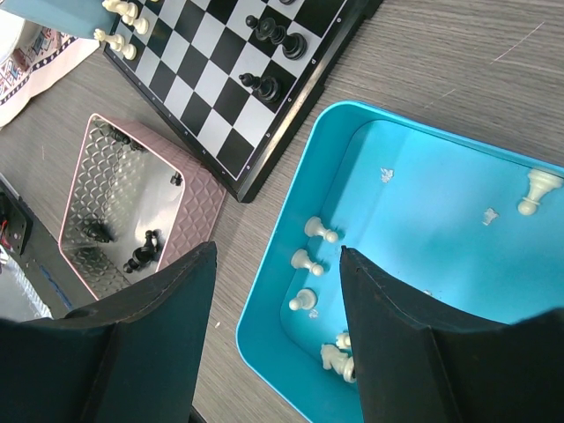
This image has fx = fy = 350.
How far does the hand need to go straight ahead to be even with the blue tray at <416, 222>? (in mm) Roughly 57 millimeters.
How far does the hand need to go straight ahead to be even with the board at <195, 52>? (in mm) Roughly 235 millimeters.
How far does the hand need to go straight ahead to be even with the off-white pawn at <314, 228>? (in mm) Roughly 70 millimeters.
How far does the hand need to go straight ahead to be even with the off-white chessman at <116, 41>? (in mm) Roughly 304 millimeters.
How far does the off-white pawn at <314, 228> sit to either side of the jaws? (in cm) Estimate: 2.5 centimeters to the right.
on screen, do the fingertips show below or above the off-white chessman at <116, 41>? In the image, the fingertips are below the off-white chessman at <116, 41>.
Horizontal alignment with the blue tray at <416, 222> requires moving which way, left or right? That's right.
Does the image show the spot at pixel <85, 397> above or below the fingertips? The spot at pixel <85, 397> appears below the fingertips in the image.
